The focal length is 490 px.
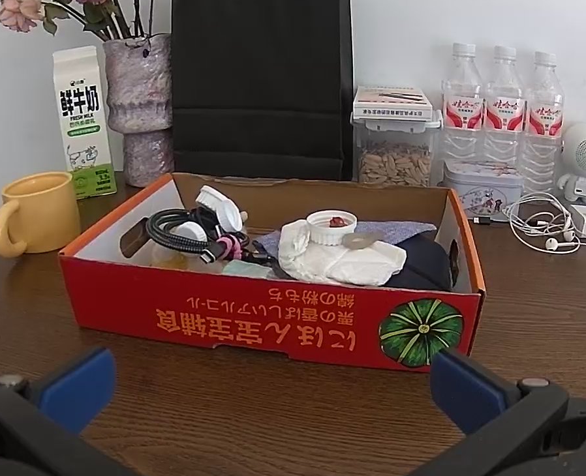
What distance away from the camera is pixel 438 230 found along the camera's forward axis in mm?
524

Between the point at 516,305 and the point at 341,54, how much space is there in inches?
14.83

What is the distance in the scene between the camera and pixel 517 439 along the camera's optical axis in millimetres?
67

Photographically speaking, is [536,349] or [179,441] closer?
[179,441]

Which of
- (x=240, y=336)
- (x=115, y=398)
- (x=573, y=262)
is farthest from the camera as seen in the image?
(x=573, y=262)

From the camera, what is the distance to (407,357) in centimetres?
33.5

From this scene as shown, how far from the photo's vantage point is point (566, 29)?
0.590 m

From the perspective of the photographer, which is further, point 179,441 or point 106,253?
point 106,253

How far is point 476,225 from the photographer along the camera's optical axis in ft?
1.935

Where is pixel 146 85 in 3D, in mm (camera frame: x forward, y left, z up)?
(671, 215, 225)

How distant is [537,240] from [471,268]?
0.865ft

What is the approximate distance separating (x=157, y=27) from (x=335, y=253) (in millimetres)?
570

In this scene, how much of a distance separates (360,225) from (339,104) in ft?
0.781

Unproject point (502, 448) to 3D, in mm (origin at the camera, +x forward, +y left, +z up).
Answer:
(65, -33, -32)

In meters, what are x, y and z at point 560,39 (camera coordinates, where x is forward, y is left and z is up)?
(0.598, -0.399, 0.293)

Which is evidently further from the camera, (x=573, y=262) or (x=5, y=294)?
(x=573, y=262)

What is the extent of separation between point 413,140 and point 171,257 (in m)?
0.351

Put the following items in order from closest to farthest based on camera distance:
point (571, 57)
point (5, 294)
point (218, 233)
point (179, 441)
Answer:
point (179, 441) < point (218, 233) < point (5, 294) < point (571, 57)

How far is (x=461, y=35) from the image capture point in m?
0.639

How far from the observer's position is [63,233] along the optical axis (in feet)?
1.777

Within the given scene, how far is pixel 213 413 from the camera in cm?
30.6

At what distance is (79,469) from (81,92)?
703mm

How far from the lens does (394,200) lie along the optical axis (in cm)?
51.9
